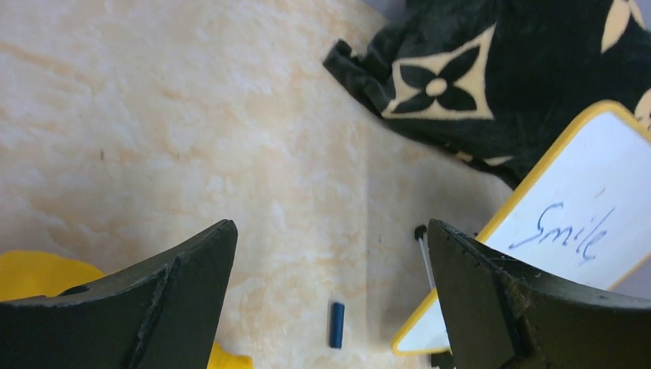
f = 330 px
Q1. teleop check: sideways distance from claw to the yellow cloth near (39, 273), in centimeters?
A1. left 16.2 cm

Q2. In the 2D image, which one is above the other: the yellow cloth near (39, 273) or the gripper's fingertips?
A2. the gripper's fingertips

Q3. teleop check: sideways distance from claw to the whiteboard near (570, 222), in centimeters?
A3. right 21.9 cm

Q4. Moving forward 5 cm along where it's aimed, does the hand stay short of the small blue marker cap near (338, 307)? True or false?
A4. false

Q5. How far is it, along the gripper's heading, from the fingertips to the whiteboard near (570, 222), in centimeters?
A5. approximately 8.6 cm

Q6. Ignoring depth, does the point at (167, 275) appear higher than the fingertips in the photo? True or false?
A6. false

